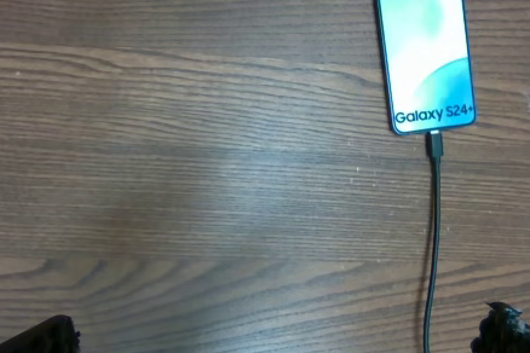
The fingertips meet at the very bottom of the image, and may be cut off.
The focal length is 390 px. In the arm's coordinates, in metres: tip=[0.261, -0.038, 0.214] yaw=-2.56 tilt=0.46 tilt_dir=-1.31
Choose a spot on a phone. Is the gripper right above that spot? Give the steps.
Phone: at (420, 9)
Where the gripper would land: (223, 233)
Error right in the picture ≈ 0.161 m
Error up in the picture ≈ 0.186 m
Picture right, in the arm's axes = (cos(yaw), sin(yaw)) = (cos(-2.56), sin(-2.56)) = (-0.836, -0.549)
Picture up, in the arm's axes = (-sin(yaw), cos(yaw)) = (0.549, -0.836)
Move = error right × picture right + error up × picture up = 0.161 × (-0.836, -0.549) + 0.186 × (0.549, -0.836) = (-0.032, -0.244) m
Target = tip + move = (0.261, -0.038) + (-0.032, -0.244) = (0.229, -0.282) m
Distance to move = √((-0.032)² + (-0.244)²) = 0.246 m
Lined up (within 0.02 m)? 0.246 ≥ 0.02, so no
